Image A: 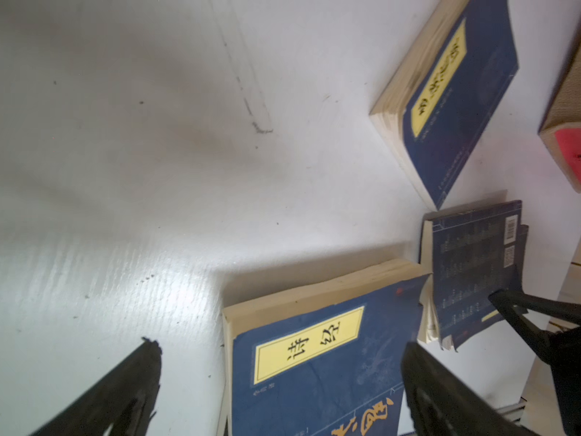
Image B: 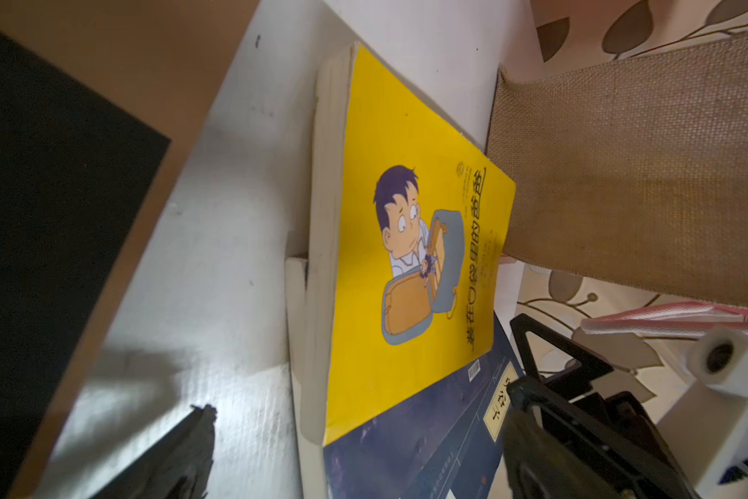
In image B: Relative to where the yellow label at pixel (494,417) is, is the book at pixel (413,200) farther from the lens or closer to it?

Closer

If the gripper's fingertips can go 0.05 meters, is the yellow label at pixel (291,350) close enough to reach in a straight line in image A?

Nope

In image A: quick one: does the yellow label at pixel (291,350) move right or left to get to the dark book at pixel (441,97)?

Right

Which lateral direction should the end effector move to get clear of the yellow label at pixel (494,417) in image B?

Left

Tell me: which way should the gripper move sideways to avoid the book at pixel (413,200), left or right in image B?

Left

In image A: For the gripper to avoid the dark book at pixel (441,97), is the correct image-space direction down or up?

Down

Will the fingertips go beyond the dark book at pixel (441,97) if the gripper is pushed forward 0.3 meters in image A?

Yep

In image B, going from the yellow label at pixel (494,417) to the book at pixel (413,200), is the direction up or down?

Up

